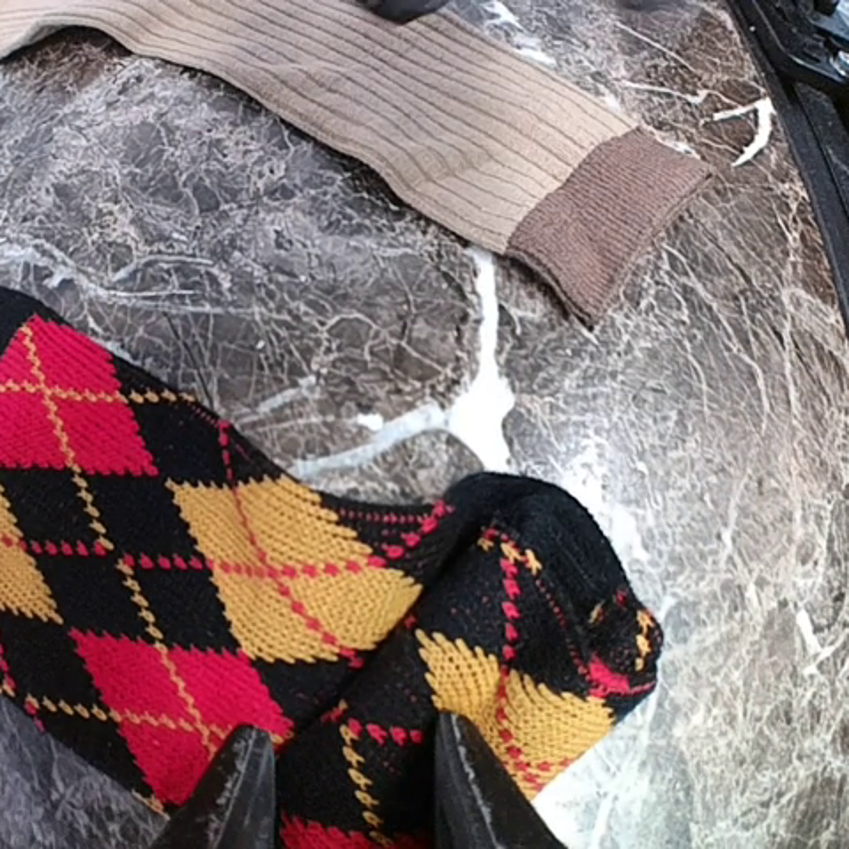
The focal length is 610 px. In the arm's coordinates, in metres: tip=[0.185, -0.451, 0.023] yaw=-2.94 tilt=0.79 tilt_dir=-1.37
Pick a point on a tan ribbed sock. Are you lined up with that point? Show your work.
Tan ribbed sock: pixel (485, 140)
Where the gripper would land, going straight down: (352, 747)
Error right in the image ≈ 0.040 m
Error up in the image ≈ 0.143 m
Image right, in the arm's axes = (cos(yaw), sin(yaw)) = (cos(-2.94), sin(-2.94)) = (-0.980, -0.200)
Image up, in the arm's axes = (-sin(yaw), cos(yaw)) = (0.200, -0.980)
Move = error right × image right + error up × image up = 0.040 × (-0.980, -0.200) + 0.143 × (0.200, -0.980) = (-0.011, -0.148) m
Target = tip + move = (0.185, -0.451) + (-0.011, -0.148) = (0.174, -0.599) m
Length of the move = √((-0.011)² + (-0.148)²) = 0.148 m
Lined up (within 0.02 m)? 0.148 ≥ 0.02, so no
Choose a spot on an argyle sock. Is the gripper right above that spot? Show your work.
Argyle sock: pixel (138, 579)
Where the gripper would land, going straight down: (352, 747)
Error right in the image ≈ -0.039 m
Error up in the image ≈ 0.029 m
Image right, in the arm's axes = (cos(yaw), sin(yaw)) = (cos(-2.94), sin(-2.94)) = (-0.980, -0.200)
Image up, in the arm's axes = (-sin(yaw), cos(yaw)) = (0.200, -0.980)
Move = error right × image right + error up × image up = -0.039 × (-0.980, -0.200) + 0.029 × (0.200, -0.980) = (0.044, -0.021) m
Target = tip + move = (0.185, -0.451) + (0.044, -0.021) = (0.229, -0.472) m
Length of the move = √(0.044² + (-0.021)²) = 0.049 m
Lined up (within 0.02 m)? 0.049 ≥ 0.02, so no
